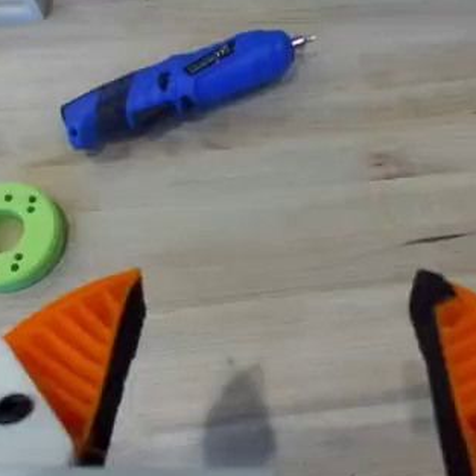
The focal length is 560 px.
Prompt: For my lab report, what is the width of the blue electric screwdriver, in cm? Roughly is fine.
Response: about 5 cm

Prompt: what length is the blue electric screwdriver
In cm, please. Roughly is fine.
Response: about 23 cm

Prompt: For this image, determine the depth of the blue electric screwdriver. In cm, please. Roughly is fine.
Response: about 45 cm

